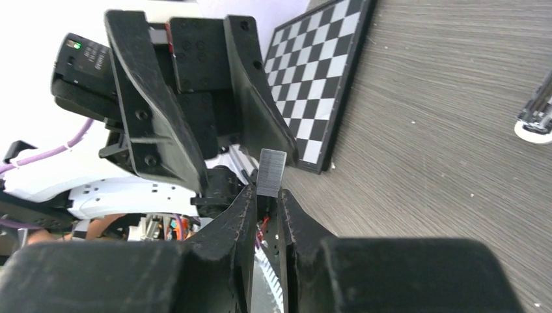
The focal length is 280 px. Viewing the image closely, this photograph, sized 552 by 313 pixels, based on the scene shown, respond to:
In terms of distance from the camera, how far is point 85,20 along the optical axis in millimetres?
544

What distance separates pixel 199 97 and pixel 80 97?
4.53 inches

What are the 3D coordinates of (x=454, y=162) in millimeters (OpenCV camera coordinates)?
(188, 3, 289)

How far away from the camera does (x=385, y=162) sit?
35.9cm

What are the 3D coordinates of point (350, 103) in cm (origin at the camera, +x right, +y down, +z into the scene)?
(12.1, -8.8, 43.8)

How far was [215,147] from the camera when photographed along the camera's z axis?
208mm

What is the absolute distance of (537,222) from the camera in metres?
0.23

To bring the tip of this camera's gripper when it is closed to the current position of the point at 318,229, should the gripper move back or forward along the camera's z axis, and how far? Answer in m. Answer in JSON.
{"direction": "back", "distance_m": 0.060}

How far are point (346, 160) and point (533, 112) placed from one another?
0.22m

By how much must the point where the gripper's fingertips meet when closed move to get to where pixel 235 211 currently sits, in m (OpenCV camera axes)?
(-0.011, 0.001, -0.043)

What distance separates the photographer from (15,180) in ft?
1.18

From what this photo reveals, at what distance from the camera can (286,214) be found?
0.10m

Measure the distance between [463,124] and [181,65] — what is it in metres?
0.28

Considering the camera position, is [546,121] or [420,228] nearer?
[546,121]

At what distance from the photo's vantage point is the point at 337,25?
0.48 meters

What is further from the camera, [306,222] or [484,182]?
[484,182]

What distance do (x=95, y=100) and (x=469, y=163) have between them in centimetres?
35.4

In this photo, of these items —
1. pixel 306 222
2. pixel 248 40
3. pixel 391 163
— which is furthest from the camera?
pixel 391 163

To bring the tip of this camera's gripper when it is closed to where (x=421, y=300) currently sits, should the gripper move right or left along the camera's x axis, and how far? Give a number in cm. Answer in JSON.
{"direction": "right", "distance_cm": 1.9}

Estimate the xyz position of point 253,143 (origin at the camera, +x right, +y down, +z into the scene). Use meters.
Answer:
(-0.013, -0.011, 0.193)

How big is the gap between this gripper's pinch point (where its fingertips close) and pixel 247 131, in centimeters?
6.2

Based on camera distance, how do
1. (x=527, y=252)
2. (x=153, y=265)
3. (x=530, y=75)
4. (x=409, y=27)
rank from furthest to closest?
(x=409, y=27)
(x=530, y=75)
(x=527, y=252)
(x=153, y=265)

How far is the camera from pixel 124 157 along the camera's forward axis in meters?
0.31

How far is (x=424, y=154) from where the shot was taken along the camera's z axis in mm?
319

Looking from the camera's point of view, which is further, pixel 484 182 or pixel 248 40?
pixel 484 182

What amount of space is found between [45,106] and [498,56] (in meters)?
0.77

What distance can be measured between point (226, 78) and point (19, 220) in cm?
41.2
